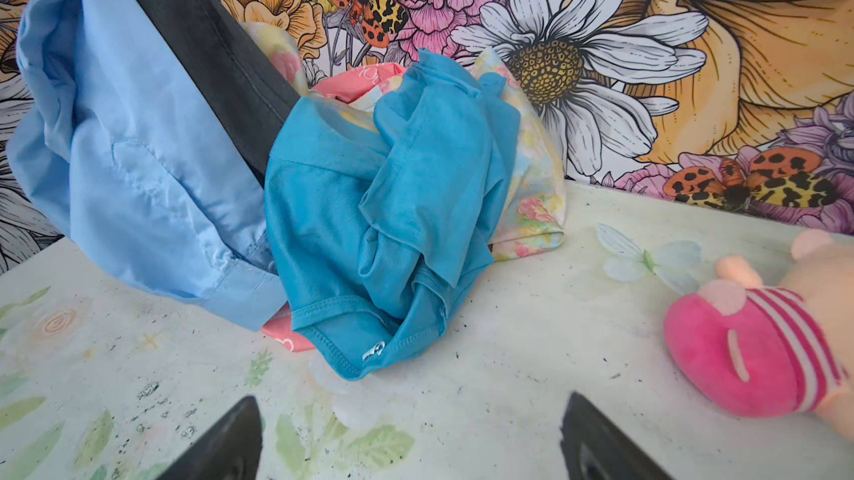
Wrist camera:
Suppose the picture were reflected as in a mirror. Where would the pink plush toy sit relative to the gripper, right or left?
left

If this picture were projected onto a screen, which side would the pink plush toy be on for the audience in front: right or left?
right

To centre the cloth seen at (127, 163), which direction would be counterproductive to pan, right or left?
right

